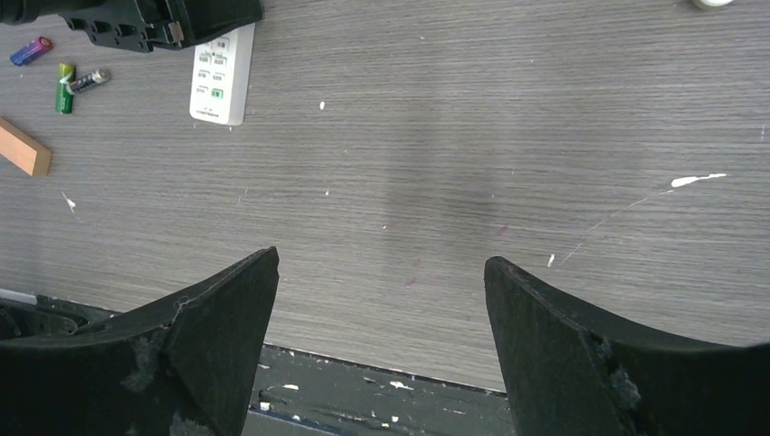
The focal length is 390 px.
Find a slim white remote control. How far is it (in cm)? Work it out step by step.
Location: (222, 54)
Endpoints: (194, 69), (248, 75)
Apparent size = √((248 − 194)² + (75 − 69)²) = 54 px
True size ≈ 3.8 cm
Depth = focal length × true size / apparent size = 390 × 3.8 / 54 = 27.4 cm
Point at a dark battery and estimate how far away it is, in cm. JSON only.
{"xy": [97, 77], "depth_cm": 32.9}
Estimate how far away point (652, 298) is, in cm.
23.3
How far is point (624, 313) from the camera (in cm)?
23.9
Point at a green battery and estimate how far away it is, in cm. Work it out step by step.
Location: (65, 68)
Endpoints: (63, 112), (67, 64)
Apparent size = √((67 − 63)² + (112 − 64)²) = 48 px
True size ≈ 4.2 cm
Depth = focal length × true size / apparent size = 390 × 4.2 / 48 = 34.1 cm
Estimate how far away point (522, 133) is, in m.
0.24
